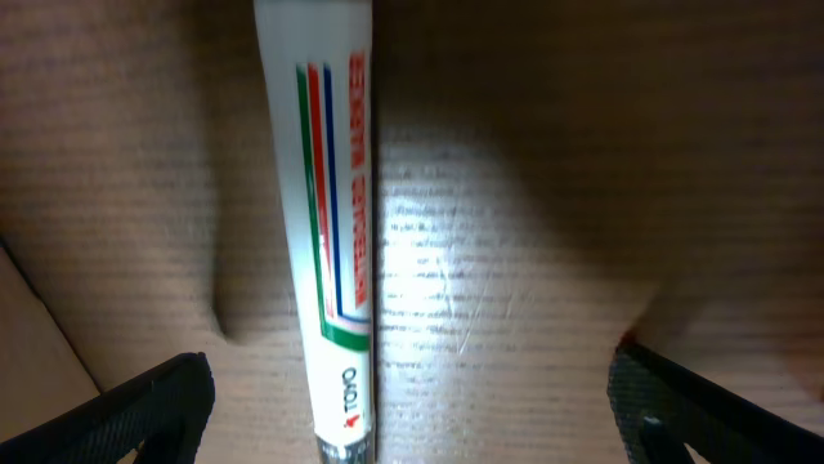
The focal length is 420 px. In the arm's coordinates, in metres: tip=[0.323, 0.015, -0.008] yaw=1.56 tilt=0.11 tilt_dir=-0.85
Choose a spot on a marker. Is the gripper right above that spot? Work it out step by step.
Marker: pixel (313, 31)
Where the gripper would land: (410, 359)
Error right in the image ≈ -0.012 m
Error up in the image ≈ 0.073 m
Image right, in the arm's axes = (cos(yaw), sin(yaw)) = (cos(1.56), sin(1.56)) = (0.011, 1.000)
Image up, in the arm's axes = (-sin(yaw), cos(yaw)) = (-1.000, 0.011)
Move = error right · image right + error up · image up = -0.012 · (0.011, 1.000) + 0.073 · (-1.000, 0.011) = (-0.073, -0.011) m
Goal = tip + move = (0.323, 0.015) + (-0.073, -0.011) = (0.250, 0.004) m
Length of the move = √((-0.073)² + (-0.011)²) = 0.074 m
Lined up (within 0.02 m)? 0.074 ≥ 0.02, so no
